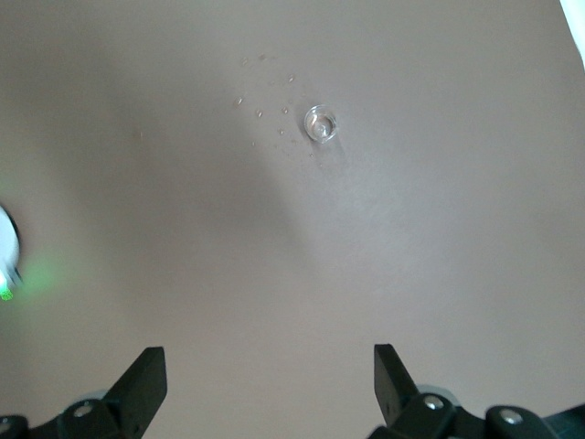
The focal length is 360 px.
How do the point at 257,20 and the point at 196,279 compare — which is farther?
the point at 196,279

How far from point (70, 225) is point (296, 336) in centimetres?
44.2

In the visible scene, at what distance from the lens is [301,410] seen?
64.0 cm

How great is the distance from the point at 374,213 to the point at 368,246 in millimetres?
56

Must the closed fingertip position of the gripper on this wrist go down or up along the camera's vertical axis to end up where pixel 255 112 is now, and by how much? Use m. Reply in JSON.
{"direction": "up", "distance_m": 0.235}

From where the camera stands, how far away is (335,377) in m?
0.627

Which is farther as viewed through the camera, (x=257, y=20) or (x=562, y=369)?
(x=562, y=369)

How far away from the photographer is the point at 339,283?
605 millimetres

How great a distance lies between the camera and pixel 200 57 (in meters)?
0.566

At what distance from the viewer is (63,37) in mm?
574

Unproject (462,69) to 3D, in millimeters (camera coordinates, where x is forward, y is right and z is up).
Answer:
(547, 261, 237)

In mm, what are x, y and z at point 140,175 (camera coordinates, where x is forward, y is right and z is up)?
(598, -262, 78)

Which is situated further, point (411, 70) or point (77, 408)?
point (411, 70)

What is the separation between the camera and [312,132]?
0.573 metres

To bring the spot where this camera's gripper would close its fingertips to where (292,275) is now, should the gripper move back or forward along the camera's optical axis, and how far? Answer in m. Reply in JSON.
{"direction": "forward", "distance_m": 0.443}

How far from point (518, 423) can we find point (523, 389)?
0.666m

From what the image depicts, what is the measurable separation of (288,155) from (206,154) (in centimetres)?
13.7

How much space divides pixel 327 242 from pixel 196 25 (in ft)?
1.344

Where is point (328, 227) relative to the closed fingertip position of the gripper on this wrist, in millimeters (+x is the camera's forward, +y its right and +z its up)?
(428, 68, 49)

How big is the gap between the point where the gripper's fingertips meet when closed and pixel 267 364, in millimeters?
509

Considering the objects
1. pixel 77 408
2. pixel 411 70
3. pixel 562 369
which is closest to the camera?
pixel 77 408

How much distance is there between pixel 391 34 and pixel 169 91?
36.5 cm

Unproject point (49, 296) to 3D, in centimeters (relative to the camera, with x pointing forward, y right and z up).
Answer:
(63.7, -44.5, -13.8)

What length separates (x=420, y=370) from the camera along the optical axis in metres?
0.618

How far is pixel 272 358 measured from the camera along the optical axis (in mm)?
630

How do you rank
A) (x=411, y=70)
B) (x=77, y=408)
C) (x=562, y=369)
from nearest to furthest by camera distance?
(x=77, y=408) < (x=411, y=70) < (x=562, y=369)

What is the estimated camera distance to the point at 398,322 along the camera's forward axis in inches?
23.93
